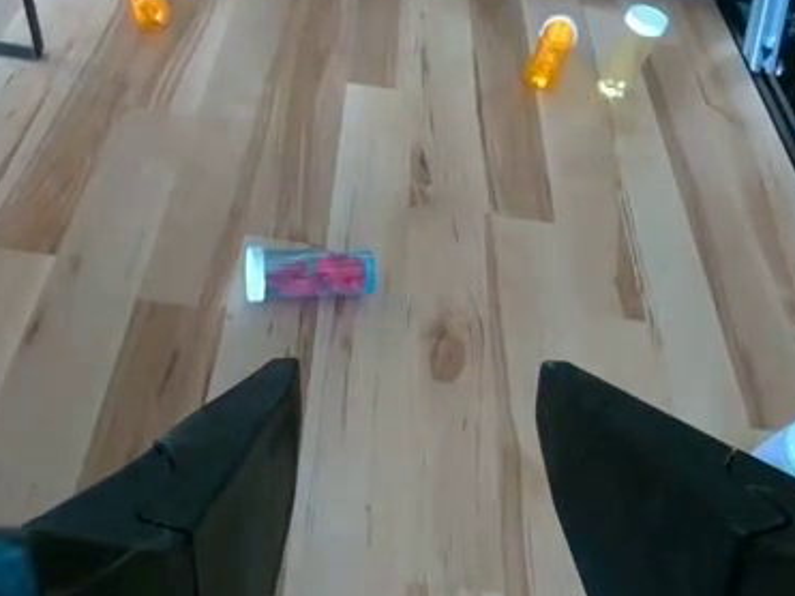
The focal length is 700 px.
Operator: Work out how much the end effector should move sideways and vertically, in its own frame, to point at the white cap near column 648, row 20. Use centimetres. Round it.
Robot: Move 18 cm to the right and 6 cm up.
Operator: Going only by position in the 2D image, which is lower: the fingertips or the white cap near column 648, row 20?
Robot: In the 2D image, the fingertips appear lower than the white cap near column 648, row 20.
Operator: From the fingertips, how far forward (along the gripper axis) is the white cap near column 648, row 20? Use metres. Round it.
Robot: 0.40 m along the approach axis.
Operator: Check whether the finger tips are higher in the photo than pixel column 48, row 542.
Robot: Yes.
